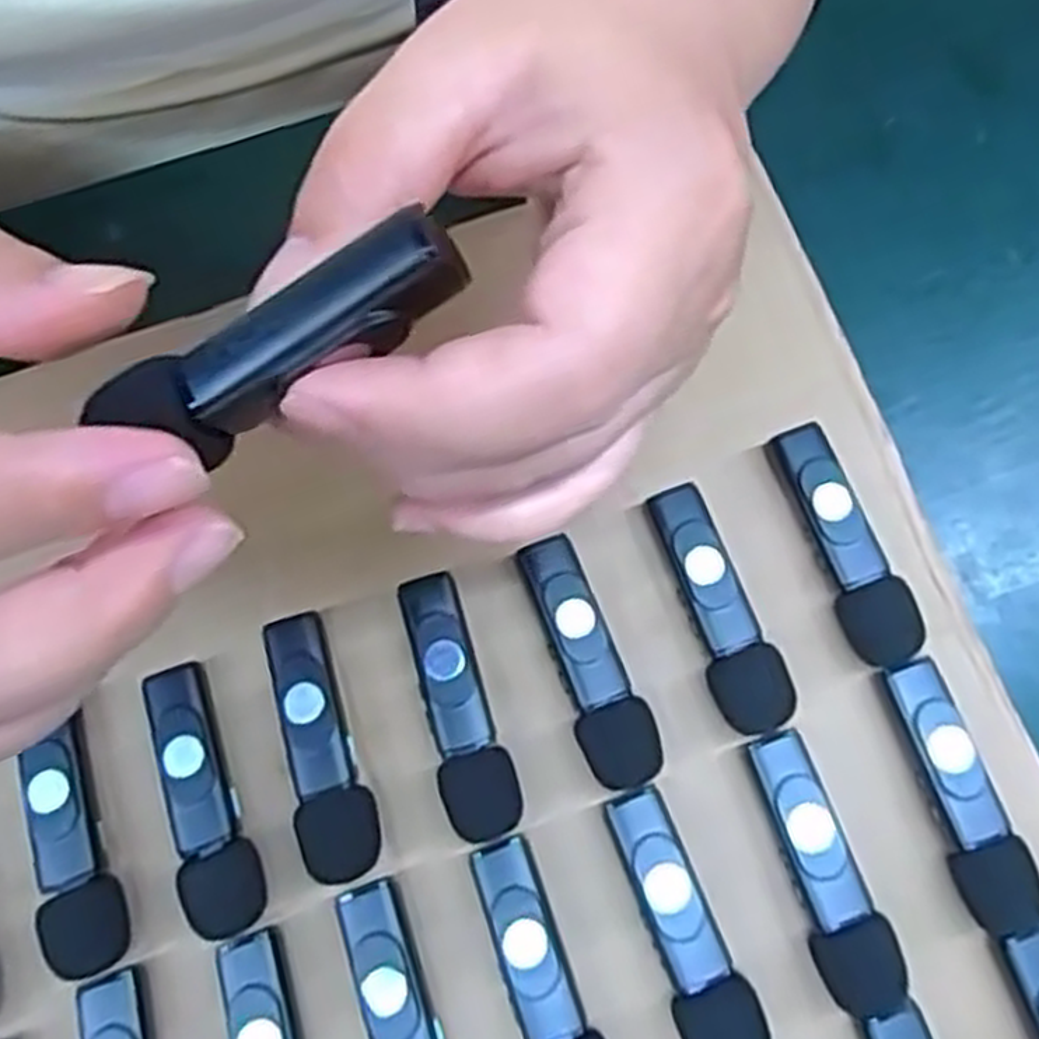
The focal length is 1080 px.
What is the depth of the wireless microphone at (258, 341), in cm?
16.2
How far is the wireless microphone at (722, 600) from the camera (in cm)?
28.7
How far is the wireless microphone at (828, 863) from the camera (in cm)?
26.7
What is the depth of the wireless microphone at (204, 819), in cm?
27.2
